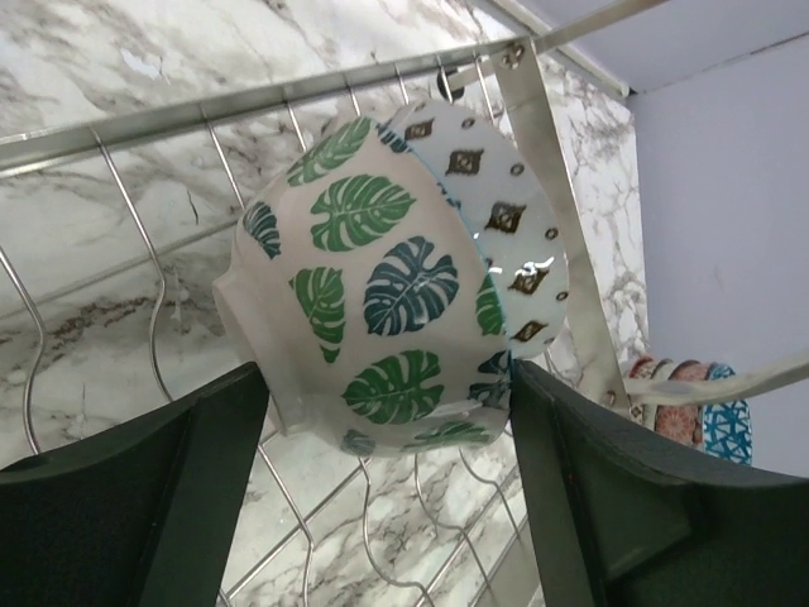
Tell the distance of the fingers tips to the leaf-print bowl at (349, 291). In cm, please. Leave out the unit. 4
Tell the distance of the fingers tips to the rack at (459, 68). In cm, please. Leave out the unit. 28
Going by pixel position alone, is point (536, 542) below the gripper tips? yes
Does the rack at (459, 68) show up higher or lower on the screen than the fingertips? higher
